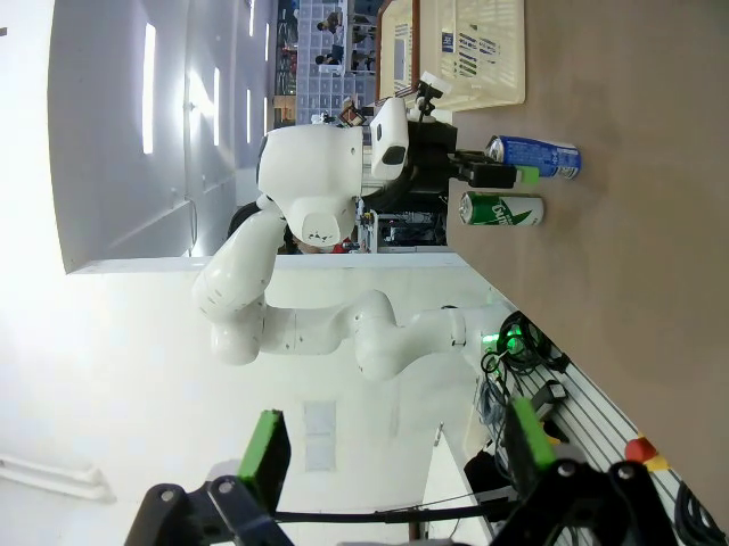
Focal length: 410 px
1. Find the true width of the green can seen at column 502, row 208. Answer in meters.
0.046 m.
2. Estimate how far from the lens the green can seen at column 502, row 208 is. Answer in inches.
22.9 in.
